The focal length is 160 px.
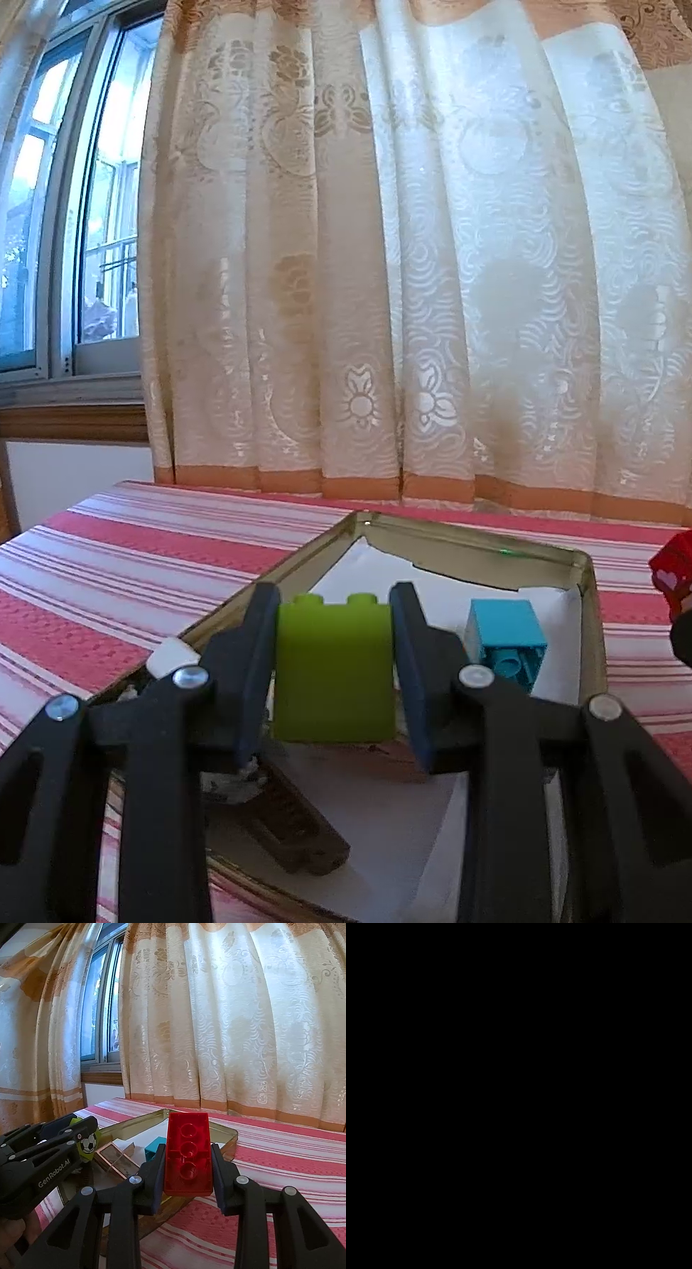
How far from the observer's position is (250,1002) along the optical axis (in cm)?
36.5

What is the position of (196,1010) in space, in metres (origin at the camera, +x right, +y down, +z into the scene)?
(0.064, -0.255, 0.438)

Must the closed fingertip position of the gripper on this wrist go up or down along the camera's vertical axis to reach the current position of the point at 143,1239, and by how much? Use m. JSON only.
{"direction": "down", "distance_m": 0.111}

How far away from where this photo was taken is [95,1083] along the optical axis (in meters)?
0.882

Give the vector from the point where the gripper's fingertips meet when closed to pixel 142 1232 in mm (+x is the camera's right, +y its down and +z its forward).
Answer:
(-49, 99, 2)

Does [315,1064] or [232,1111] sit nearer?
[315,1064]

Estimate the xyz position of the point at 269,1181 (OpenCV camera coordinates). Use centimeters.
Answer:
(15.1, 13.5, 20.0)

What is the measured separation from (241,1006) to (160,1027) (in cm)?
26.9

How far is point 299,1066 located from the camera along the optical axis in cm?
34.4

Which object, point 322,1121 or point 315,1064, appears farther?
point 322,1121

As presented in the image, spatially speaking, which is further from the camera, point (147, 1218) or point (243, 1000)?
point (243, 1000)

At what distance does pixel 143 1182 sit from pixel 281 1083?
46.1cm

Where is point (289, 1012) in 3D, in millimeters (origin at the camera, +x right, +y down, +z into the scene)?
(309, -238, 319)

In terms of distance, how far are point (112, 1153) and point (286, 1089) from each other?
0.458m

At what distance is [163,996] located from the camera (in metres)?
0.493

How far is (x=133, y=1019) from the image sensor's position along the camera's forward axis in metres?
0.558

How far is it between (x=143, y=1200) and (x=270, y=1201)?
6.1 centimetres

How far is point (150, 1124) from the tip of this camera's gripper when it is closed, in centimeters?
25.9

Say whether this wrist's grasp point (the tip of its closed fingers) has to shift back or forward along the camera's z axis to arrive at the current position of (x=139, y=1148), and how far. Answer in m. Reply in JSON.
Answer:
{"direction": "forward", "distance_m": 0.179}

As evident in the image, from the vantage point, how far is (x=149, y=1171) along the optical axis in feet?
0.274

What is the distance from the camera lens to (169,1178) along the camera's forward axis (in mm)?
95

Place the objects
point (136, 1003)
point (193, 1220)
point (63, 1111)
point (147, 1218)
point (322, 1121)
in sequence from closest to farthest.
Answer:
point (147, 1218)
point (193, 1220)
point (322, 1121)
point (136, 1003)
point (63, 1111)

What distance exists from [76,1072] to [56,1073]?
146mm

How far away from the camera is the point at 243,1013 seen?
394 millimetres

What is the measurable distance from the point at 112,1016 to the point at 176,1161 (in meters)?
1.029

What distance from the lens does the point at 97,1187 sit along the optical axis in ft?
0.640

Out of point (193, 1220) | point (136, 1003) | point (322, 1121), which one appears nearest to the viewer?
point (193, 1220)
